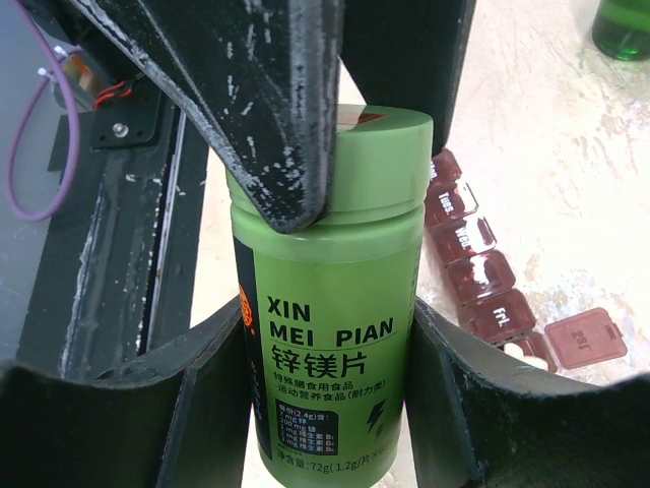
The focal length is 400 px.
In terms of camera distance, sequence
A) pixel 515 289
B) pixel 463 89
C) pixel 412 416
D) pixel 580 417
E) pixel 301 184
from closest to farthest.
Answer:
pixel 580 417 < pixel 301 184 < pixel 412 416 < pixel 515 289 < pixel 463 89

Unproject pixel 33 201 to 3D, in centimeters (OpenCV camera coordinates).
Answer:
(-28.9, -4.7, 38.1)

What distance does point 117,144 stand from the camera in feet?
1.24

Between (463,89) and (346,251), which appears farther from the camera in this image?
(463,89)

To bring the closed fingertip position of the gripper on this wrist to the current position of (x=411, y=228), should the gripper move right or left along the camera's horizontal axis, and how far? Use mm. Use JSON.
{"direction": "right", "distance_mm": 19}

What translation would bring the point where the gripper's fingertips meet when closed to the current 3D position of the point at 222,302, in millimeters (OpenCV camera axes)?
(-86, 24, 169)

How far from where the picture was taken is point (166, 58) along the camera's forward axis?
65mm

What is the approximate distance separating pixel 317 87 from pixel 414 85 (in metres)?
0.05

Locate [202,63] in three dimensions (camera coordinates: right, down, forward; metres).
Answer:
(-0.021, -0.029, 0.063)

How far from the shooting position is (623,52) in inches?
12.34

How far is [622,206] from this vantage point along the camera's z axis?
0.28 m

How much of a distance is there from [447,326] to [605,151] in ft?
0.91

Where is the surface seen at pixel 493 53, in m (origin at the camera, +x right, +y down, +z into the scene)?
(0.139, -0.171, 0.344)

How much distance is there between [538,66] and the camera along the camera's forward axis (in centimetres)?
33.2

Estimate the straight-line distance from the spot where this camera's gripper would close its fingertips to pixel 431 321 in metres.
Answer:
0.05

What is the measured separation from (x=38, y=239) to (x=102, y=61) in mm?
176

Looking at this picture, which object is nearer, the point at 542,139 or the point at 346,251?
the point at 346,251

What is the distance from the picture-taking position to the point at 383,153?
0.250ft

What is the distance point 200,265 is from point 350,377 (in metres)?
0.26

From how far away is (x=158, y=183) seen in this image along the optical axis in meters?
0.36

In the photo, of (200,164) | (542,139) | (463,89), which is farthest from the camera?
(200,164)

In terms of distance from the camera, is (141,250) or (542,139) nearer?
(542,139)

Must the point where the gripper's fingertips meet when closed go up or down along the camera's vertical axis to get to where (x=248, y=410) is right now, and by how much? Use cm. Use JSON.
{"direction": "down", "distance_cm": 3.1}

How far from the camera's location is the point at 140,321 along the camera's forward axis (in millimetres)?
324

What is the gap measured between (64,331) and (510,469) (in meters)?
0.37

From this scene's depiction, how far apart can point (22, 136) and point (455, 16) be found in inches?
18.89

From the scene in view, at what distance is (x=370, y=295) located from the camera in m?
0.09
